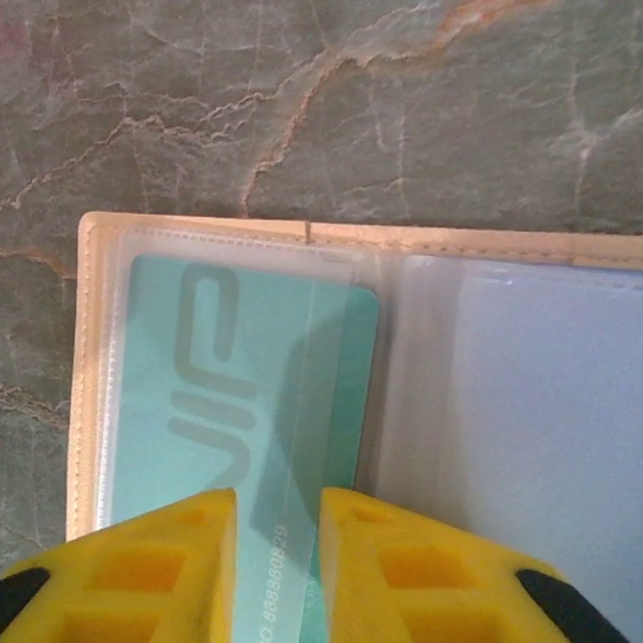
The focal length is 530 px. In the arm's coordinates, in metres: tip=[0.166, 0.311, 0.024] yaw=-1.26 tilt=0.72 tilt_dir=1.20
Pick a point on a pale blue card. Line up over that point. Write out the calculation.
Pale blue card: pixel (571, 444)
Spot straight below the gripper: (300, 503)
Offset right in the image ≈ 0.044 m
Offset up in the image ≈ 0.017 m
Image right, in the arm's axes = (cos(yaw), sin(yaw)) = (cos(-1.26), sin(-1.26)) = (0.306, -0.952)
Image up, in the arm's axes = (-sin(yaw), cos(yaw)) = (0.952, 0.306)
Move = offset right × image right + offset up × image up = 0.044 × (0.306, -0.952) + 0.017 × (0.952, 0.306) = (0.030, -0.037) m
Target = tip + move = (0.166, 0.311) + (0.030, -0.037) = (0.196, 0.274) m
Length of the move = √(0.030² + (-0.037)²) = 0.048 m
Already lined up (within 0.02 m)? 0.048 ≥ 0.02, so no
